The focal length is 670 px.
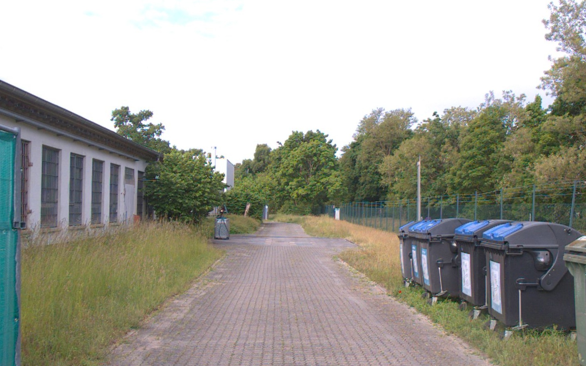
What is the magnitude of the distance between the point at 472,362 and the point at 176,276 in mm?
8852

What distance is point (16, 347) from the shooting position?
168 inches

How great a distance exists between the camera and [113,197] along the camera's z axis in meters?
26.8

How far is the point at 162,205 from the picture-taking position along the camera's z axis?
3079 centimetres

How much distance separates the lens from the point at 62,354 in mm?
6607

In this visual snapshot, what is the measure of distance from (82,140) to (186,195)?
32.4 feet

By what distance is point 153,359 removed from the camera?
23.4 feet

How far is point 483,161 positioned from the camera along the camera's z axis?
61.1 m

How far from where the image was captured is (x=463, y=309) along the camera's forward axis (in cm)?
1005

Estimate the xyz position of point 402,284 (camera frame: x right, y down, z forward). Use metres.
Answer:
(2.29, 2.01, 13.87)

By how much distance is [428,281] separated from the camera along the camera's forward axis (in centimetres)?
1164

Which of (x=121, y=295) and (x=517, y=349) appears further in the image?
(x=121, y=295)

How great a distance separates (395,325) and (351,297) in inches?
133

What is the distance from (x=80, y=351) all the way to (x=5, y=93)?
9965 millimetres

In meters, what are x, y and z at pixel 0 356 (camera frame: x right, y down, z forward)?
(-1.77, 1.00, 4.06)

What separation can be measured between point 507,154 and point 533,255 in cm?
5222

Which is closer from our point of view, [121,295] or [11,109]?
[121,295]

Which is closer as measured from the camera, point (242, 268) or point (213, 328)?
point (213, 328)

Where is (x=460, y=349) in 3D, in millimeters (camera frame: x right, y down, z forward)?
(2049, 1942, 8150)

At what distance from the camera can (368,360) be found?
7.16 meters

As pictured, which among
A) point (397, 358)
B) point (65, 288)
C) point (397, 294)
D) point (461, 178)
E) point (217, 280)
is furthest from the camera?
point (461, 178)

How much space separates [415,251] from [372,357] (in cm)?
604

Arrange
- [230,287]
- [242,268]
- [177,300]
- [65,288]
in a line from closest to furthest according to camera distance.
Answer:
[65,288]
[177,300]
[230,287]
[242,268]
